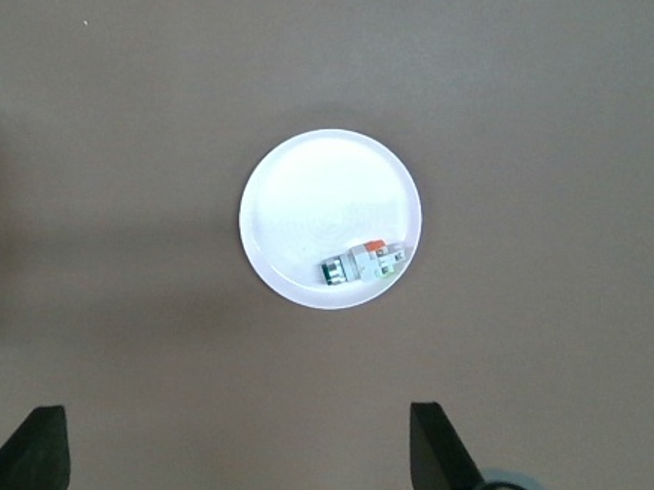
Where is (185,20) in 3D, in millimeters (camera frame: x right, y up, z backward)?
(-143, 228, -564)

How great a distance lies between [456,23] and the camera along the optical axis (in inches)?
22.91

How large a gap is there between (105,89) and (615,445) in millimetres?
666

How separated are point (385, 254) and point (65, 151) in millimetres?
347

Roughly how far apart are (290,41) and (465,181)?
0.752 feet

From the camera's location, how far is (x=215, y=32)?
569 mm

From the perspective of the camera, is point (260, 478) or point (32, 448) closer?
point (32, 448)

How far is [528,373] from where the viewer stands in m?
0.654

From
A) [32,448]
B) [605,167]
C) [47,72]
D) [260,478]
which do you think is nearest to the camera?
[32,448]

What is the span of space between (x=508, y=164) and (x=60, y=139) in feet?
1.526

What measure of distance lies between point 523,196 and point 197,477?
18.38 inches

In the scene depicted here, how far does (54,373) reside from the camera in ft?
2.045

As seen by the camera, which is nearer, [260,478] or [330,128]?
[330,128]

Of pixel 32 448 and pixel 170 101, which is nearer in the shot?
pixel 32 448

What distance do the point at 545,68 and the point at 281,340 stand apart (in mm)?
391

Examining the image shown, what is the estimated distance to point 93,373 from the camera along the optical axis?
2.054 feet

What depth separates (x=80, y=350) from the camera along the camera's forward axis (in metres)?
0.620

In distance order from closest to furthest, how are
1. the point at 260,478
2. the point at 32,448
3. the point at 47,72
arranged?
the point at 32,448 → the point at 47,72 → the point at 260,478

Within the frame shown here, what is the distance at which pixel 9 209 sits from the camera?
0.588 metres

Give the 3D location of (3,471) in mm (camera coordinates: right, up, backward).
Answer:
(-66, -46, -116)

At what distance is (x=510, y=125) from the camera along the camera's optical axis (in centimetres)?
60.4

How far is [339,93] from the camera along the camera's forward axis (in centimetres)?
58.8

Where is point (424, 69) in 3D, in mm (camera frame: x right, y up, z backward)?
(98, 178, -589)
